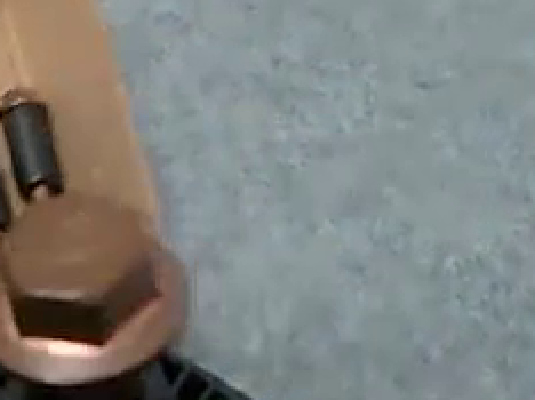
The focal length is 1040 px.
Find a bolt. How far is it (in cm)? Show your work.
Position in the image: (78, 273)
Opposite edges: (1, 269), (154, 269)
Size in the image = 154 - 1 = 153 px
True size ≈ 1.7 cm
Depth = focal length * true size / size in the image = 1040 * 1.7 / 153 = 11.6 cm
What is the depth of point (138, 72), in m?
0.488
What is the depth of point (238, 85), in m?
0.504
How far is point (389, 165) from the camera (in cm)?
50.0
